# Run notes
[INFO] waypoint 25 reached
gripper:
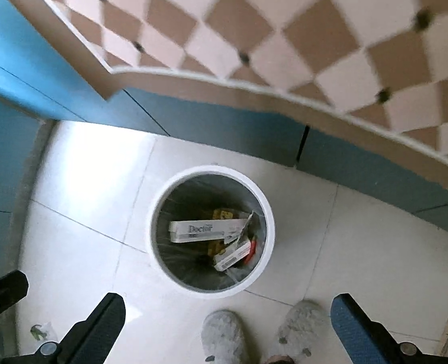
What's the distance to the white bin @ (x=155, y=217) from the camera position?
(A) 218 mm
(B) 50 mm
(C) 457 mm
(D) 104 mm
C
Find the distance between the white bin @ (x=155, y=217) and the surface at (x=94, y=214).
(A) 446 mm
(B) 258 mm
A
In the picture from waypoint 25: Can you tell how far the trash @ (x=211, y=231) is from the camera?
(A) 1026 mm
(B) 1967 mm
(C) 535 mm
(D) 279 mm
C
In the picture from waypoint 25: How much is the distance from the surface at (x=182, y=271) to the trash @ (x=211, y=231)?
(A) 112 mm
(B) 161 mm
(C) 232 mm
A
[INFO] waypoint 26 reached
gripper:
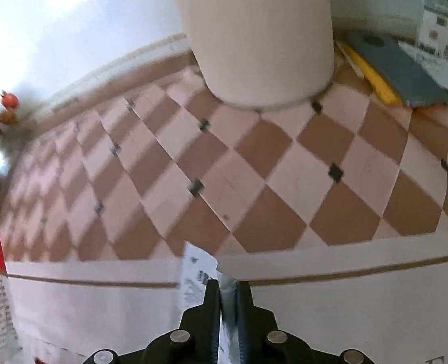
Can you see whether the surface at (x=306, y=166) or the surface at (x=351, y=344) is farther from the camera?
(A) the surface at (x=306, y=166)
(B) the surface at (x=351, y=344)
A
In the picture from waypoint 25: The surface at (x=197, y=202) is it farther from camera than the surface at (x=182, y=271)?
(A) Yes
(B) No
A
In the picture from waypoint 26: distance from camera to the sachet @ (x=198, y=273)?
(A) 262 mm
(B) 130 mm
B
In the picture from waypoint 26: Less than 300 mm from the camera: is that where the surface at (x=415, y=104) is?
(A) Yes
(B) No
A
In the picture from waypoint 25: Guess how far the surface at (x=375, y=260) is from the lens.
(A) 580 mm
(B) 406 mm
A
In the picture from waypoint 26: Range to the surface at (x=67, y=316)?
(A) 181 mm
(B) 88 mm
A
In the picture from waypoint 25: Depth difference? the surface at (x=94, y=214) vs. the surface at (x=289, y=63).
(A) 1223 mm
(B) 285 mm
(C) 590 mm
C
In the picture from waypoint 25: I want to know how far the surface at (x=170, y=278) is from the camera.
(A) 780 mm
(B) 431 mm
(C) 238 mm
B
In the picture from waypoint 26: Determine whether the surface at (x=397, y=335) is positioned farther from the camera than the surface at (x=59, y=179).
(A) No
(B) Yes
A
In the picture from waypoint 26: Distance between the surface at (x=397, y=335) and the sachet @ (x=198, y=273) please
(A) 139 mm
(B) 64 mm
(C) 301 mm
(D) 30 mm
A
